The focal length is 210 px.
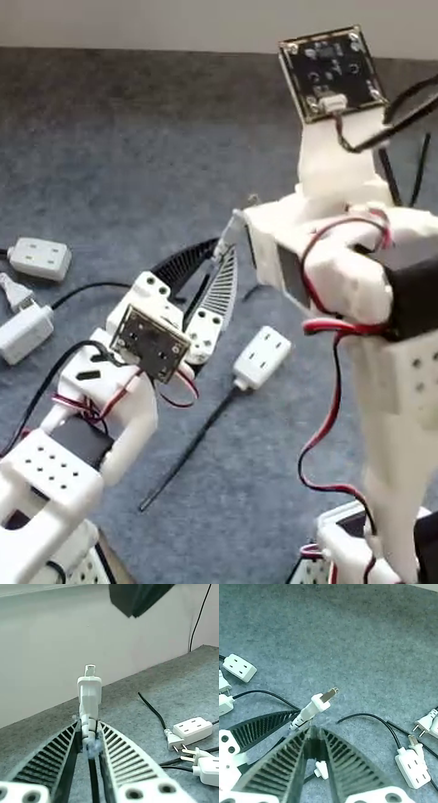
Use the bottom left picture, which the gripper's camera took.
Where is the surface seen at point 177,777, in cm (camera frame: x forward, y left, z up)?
(26.1, -8.3, -10.3)

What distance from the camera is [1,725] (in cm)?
41.7

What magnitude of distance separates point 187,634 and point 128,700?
0.336 m

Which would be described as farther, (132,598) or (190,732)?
(190,732)

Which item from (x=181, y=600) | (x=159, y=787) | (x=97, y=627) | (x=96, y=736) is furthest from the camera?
(x=181, y=600)

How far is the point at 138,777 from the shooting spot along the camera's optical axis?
8.0 centimetres

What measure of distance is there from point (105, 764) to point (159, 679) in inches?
17.97

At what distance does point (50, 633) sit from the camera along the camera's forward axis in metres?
0.410

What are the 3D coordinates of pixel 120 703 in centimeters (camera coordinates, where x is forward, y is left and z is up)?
(44.1, -2.3, -2.2)

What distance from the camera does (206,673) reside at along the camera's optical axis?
0.519m

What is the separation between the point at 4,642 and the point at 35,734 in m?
0.181

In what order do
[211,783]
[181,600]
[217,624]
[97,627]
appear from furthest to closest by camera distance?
[217,624], [181,600], [97,627], [211,783]

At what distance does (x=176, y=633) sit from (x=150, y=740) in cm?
40.0

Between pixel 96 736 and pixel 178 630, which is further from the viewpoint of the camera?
pixel 178 630

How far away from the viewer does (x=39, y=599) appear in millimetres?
377

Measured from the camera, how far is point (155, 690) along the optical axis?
478 mm

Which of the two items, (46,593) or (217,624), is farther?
(217,624)

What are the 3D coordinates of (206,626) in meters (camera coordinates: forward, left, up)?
(0.681, -0.309, 0.214)

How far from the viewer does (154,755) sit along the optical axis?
0.297 meters

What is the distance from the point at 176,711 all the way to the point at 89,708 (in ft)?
1.002

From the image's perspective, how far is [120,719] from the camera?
0.387 m

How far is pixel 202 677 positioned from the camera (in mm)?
502

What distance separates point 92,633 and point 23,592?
163 millimetres
